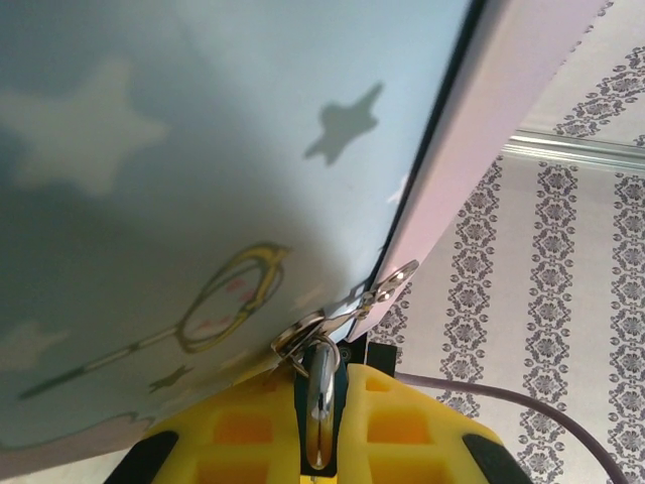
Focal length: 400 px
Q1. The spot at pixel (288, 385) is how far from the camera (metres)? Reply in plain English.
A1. I'd estimate 0.081 metres.

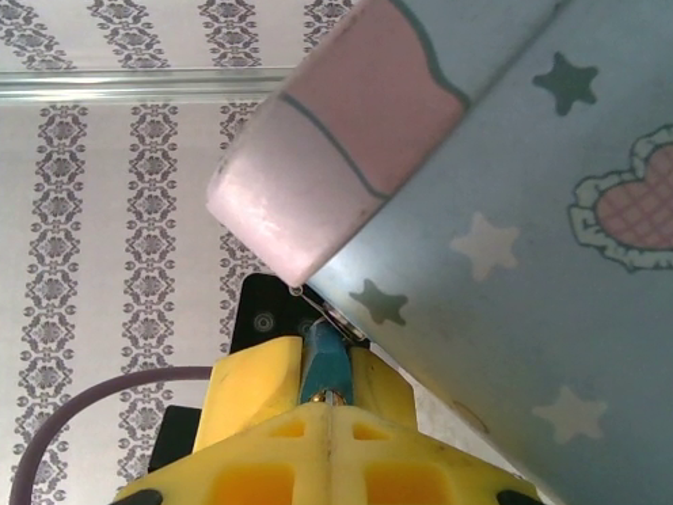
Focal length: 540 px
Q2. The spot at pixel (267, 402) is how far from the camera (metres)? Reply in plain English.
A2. I'd estimate 0.118 metres.

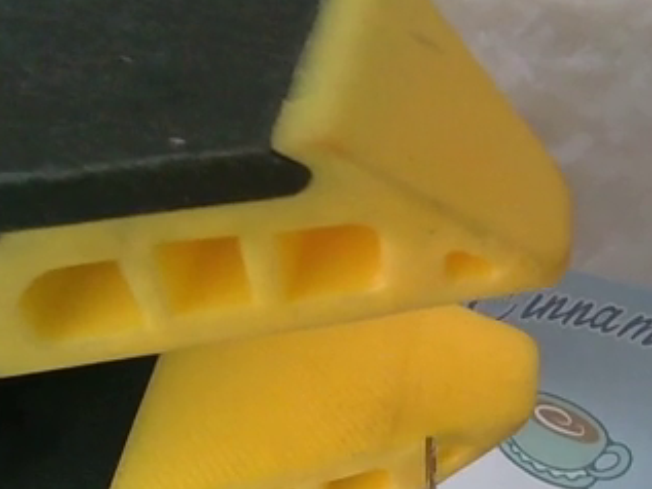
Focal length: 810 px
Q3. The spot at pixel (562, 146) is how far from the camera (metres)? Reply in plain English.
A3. I'd estimate 0.366 metres.

